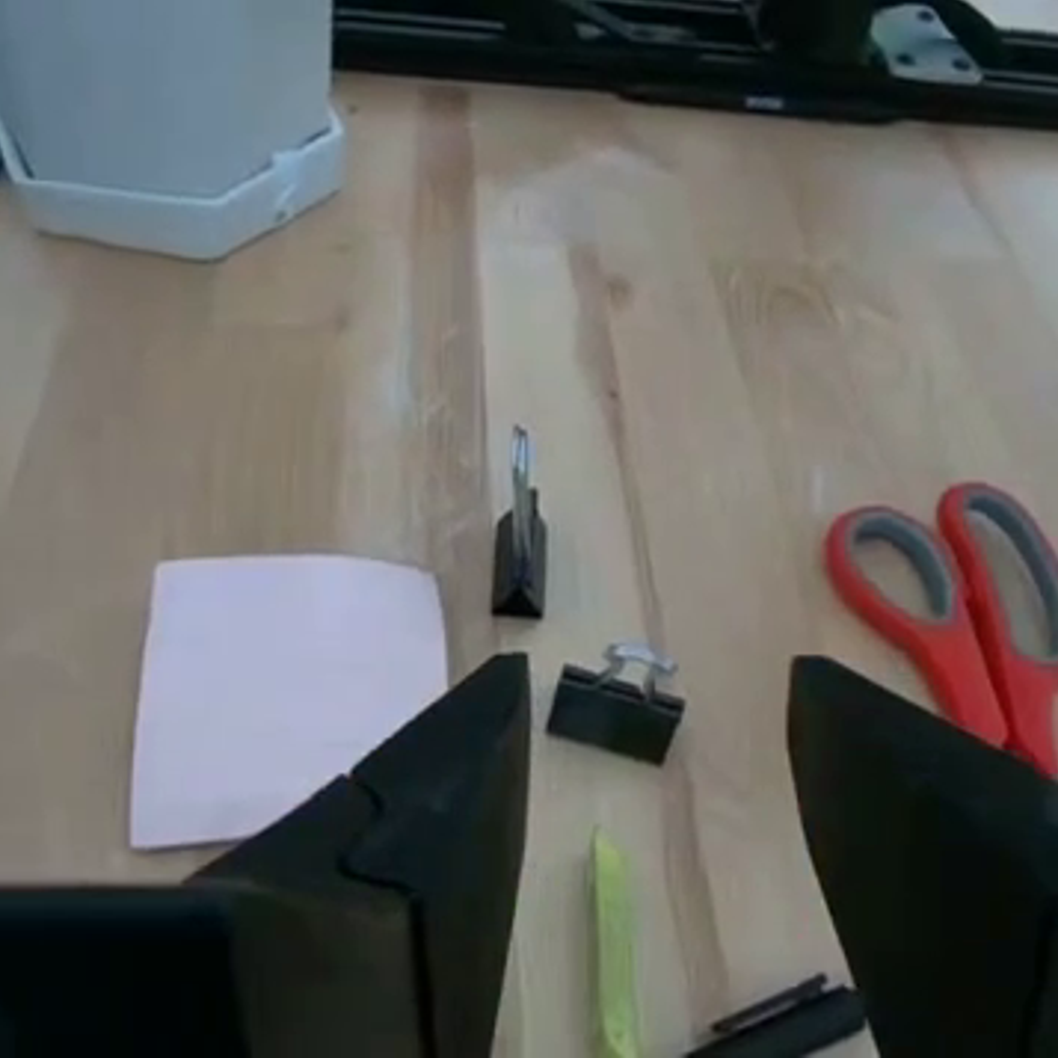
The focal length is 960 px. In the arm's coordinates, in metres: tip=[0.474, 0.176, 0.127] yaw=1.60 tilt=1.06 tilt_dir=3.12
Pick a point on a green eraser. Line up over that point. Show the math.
Green eraser: at (614, 985)
Spot straight below the gripper: (559, 995)
Error right in the image ≈ 0.012 m
Error up in the image ≈ 0.002 m
Image right, in the arm's axes = (cos(yaw), sin(yaw)) = (cos(1.60), sin(1.60)) = (-0.029, 1.000)
Image up, in the arm's axes = (-sin(yaw), cos(yaw)) = (-1.000, -0.029)
Move = error right * image right + error up * image up = 0.012 * (-0.029, 1.000) + 0.002 * (-1.000, -0.029) = (-0.002, 0.012) m
Target = tip + move = (0.474, 0.176) + (-0.002, 0.012) = (0.472, 0.188) m
Distance to move = sqrt((-0.002)^2 + 0.012^2) = 0.012 m
Lined up already (within 0.02 m)? 0.012 < 0.02, so yes
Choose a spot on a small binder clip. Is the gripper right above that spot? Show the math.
Small binder clip: at (614, 715)
Spot straight below the gripper: (559, 995)
Error right in the image ≈ 0.013 m
Error up in the image ≈ 0.064 m
Image right, in the arm's axes = (cos(yaw), sin(yaw)) = (cos(1.60), sin(1.60)) = (-0.029, 1.000)
Image up, in the arm's axes = (-sin(yaw), cos(yaw)) = (-1.000, -0.029)
Move = error right * image right + error up * image up = 0.013 * (-0.029, 1.000) + 0.064 * (-1.000, -0.029) = (-0.064, 0.011) m
Target = tip + move = (0.474, 0.176) + (-0.064, 0.011) = (0.410, 0.187) m
Distance to move = sqrt((-0.064)^2 + 0.011^2) = 0.065 m
Lined up (within 0.02 m)? 0.065 >= 0.02, so no
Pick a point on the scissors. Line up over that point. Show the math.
Scissors: at (997, 686)
Spot straight below the gripper: (559, 995)
Error right in the image ≈ 0.126 m
Error up in the image ≈ 0.084 m
Image right, in the arm's axes = (cos(yaw), sin(yaw)) = (cos(1.60), sin(1.60)) = (-0.029, 1.000)
Image up, in the arm's axes = (-sin(yaw), cos(yaw)) = (-1.000, -0.029)
Move = error right * image right + error up * image up = 0.126 * (-0.029, 1.000) + 0.084 * (-1.000, -0.029) = (-0.088, 0.124) m
Target = tip + move = (0.474, 0.176) + (-0.088, 0.124) = (0.386, 0.300) m
Distance to move = sqrt((-0.088)^2 + 0.124^2) = 0.152 m
Lined up already (within 0.02 m)? 0.152 >= 0.02, so no
